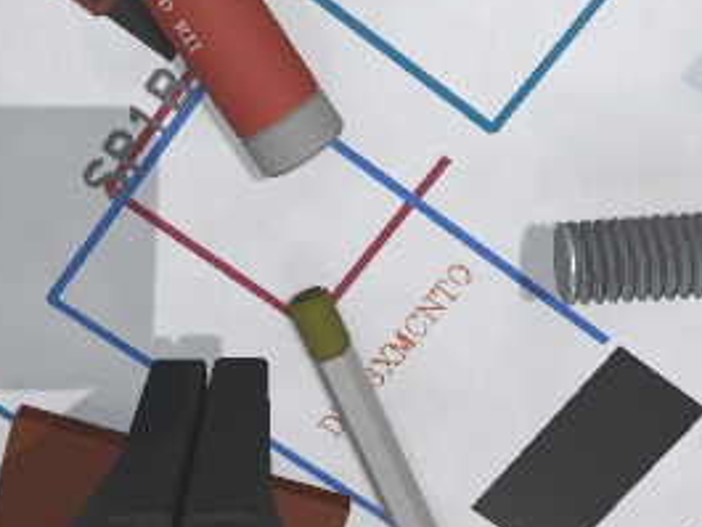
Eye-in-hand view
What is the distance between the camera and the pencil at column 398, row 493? ~8.1 inches
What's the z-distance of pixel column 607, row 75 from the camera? ~7.2 inches
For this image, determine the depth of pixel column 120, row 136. ~7.4 inches
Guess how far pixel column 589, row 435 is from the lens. ~8.3 inches
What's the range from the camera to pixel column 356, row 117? ~7.3 inches
